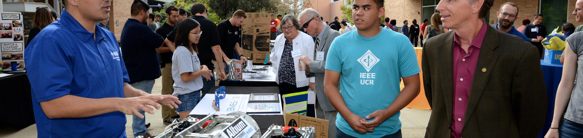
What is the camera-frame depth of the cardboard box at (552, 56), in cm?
366.2
